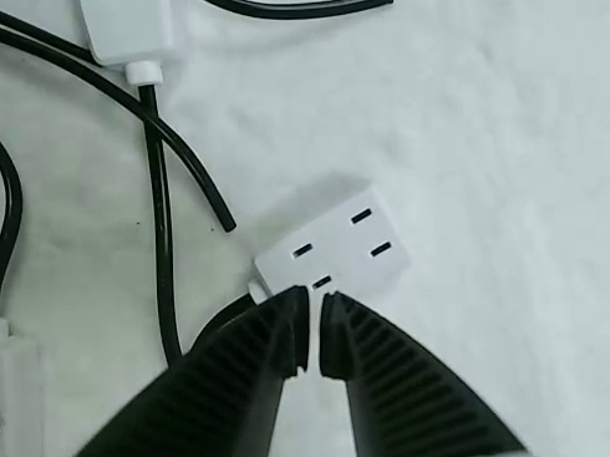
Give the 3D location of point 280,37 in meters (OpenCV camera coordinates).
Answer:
(-0.008, -0.064, 0.190)

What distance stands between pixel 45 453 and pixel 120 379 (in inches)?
1.74

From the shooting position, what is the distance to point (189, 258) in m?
0.204

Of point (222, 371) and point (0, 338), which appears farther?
point (0, 338)

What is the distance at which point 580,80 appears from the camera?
0.585ft

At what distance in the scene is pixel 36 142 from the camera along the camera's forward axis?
207 mm

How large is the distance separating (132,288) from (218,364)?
4.45 inches

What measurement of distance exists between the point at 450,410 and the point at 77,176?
0.162 meters

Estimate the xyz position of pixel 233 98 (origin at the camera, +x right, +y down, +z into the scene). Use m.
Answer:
(-0.024, -0.044, 0.195)

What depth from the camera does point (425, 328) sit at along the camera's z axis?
0.641ft

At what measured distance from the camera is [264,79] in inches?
7.58

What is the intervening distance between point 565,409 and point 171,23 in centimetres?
18.3

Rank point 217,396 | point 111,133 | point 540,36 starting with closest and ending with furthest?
point 217,396 → point 540,36 → point 111,133

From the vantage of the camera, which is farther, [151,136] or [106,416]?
[106,416]

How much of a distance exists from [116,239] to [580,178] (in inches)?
6.35

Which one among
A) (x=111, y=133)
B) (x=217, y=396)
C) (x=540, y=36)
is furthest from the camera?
(x=111, y=133)

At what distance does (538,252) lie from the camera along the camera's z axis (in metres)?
0.187

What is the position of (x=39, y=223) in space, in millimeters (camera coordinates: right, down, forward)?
(-96, -2, 211)

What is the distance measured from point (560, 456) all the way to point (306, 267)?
112 millimetres

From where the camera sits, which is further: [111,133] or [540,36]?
[111,133]

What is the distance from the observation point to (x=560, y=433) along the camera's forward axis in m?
0.193

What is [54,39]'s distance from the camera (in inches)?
7.63

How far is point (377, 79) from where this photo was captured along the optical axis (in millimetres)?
187
